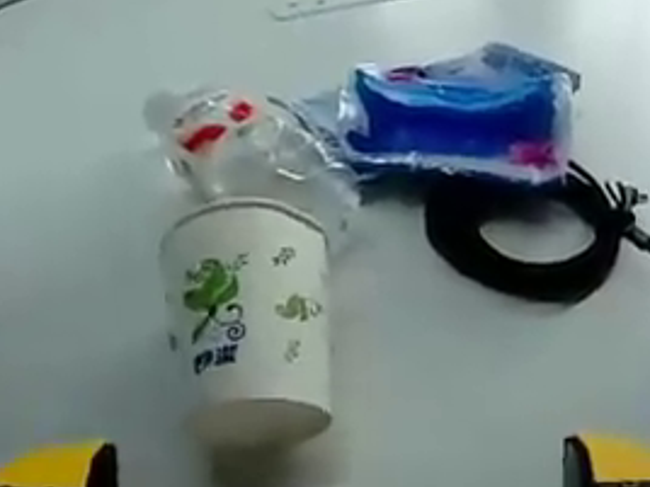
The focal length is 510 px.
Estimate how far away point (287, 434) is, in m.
0.173
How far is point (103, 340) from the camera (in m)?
0.231
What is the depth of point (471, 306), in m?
0.237
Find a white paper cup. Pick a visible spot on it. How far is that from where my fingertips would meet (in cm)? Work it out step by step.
Where the fingertips would meet: at (330, 417), depth ≈ 12.4 cm
White paper cup: at (241, 260), depth ≈ 18.2 cm
Forward = object depth − fingertip depth = 18.2 − 12.4 = 5.8 cm
Right of the fingertips ≈ -3.3 cm
Down from the fingertips ≈ -3.6 cm
Distance = √(forward² + right² + down²) = √(5.8² + (-3.3)² + (-3.6)²) = 7.6 cm
